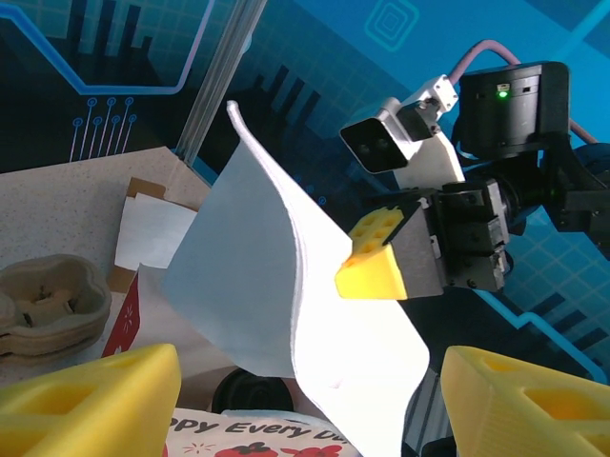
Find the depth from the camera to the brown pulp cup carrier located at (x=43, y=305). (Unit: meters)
It's 0.425 meters away.
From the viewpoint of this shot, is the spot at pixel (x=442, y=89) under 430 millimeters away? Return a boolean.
true
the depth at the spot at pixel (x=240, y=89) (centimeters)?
Close to 80.6 centimeters.
